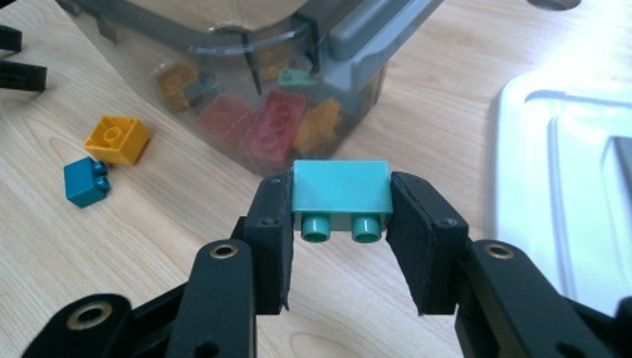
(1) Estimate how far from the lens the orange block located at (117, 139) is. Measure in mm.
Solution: I'd estimate 239 mm.
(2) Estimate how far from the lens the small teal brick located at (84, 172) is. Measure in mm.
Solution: I'd estimate 232 mm.
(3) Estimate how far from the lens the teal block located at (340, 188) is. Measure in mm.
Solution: I'd estimate 96 mm.
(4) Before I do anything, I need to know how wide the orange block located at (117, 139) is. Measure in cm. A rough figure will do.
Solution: 4 cm
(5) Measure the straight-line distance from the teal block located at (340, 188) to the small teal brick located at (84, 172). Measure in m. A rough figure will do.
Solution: Estimated: 0.22 m.
